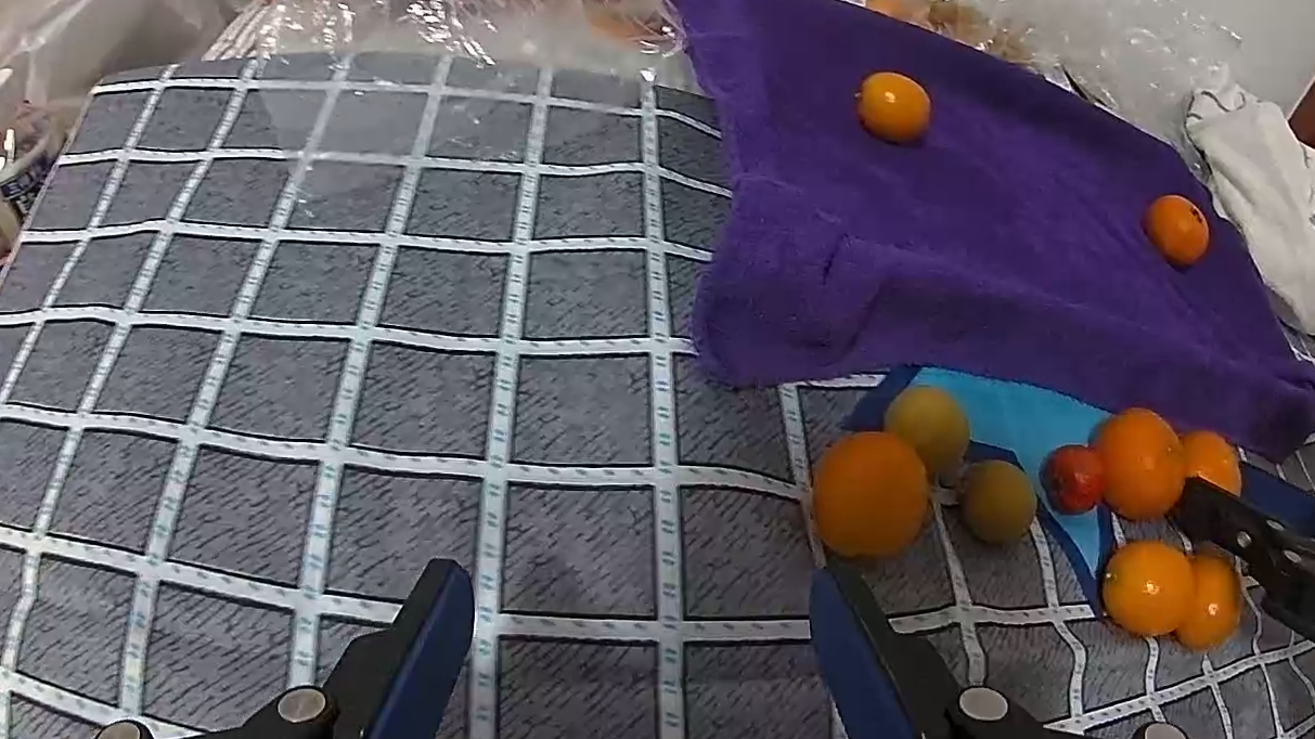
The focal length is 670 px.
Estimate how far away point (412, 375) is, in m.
0.175
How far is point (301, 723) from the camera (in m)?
0.068
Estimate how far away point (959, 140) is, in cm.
29.7
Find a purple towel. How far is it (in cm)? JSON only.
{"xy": [992, 248], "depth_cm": 25.2}
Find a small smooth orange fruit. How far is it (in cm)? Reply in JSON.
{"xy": [872, 483], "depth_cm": 15.6}
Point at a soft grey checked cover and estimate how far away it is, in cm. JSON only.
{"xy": [318, 327], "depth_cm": 17.7}
